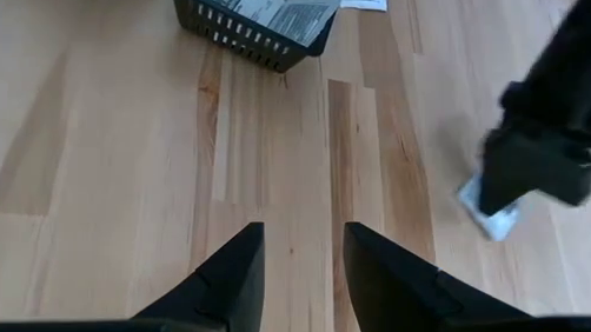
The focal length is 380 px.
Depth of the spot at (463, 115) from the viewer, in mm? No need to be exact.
361

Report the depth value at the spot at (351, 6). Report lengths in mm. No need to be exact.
355

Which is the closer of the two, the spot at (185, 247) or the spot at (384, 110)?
spot at (185, 247)

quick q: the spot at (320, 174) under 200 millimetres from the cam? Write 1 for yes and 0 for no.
0

